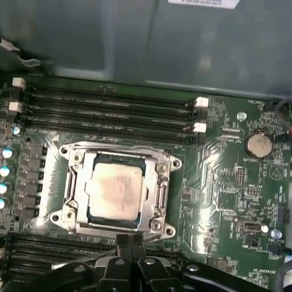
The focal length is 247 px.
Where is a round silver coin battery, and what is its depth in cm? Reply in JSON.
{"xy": [258, 145], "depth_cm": 19.9}
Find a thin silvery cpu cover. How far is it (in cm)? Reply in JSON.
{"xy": [160, 186], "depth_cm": 19.7}
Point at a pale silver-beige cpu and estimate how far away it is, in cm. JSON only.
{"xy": [114, 188], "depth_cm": 19.5}
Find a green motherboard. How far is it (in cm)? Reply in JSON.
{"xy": [227, 179], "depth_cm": 20.3}
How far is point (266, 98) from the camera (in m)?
0.21
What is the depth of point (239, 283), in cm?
9.5
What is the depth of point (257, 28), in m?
0.12
